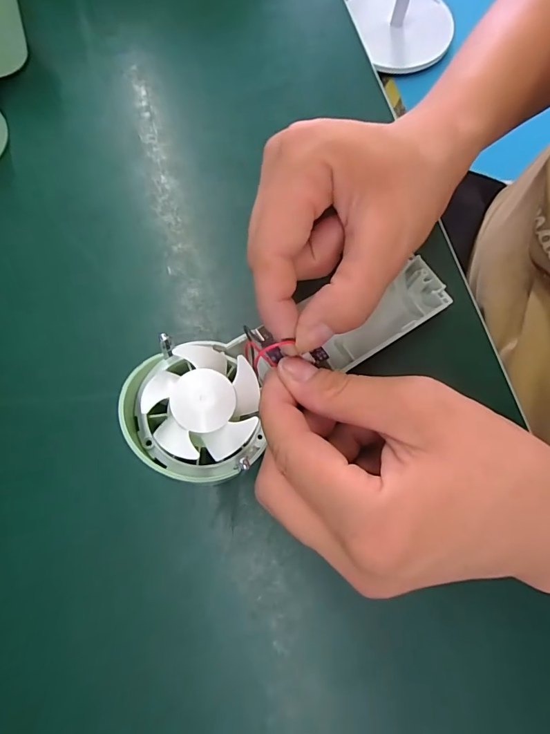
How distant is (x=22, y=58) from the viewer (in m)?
0.261

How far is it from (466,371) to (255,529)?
5.53 inches

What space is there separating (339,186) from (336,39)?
0.632ft

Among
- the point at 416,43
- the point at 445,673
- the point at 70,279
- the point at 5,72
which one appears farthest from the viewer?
the point at 416,43

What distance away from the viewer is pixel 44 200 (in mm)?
246

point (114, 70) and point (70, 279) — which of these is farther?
point (114, 70)

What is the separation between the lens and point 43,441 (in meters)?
0.214

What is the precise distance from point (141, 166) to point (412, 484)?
0.778ft

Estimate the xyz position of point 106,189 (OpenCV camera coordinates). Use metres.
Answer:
(-0.102, -0.107, 0.246)

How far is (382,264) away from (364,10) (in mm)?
1535

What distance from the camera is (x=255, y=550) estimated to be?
0.640ft

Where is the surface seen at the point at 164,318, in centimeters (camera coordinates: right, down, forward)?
(-6.1, -2.7, 22.5)

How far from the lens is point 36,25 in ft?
0.942

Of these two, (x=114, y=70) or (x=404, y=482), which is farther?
(x=114, y=70)

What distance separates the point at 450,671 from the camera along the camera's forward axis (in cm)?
20.0

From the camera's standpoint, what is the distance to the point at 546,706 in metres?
0.187

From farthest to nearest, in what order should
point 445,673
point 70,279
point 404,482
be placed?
point 70,279 → point 445,673 → point 404,482

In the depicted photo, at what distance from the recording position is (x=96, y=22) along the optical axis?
0.935 ft

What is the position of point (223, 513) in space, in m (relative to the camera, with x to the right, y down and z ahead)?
(-0.026, 0.072, 0.202)

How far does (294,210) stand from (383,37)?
144.8 cm

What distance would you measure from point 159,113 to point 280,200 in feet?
0.540

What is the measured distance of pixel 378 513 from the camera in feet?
0.411

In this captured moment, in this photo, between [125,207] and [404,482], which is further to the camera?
[125,207]
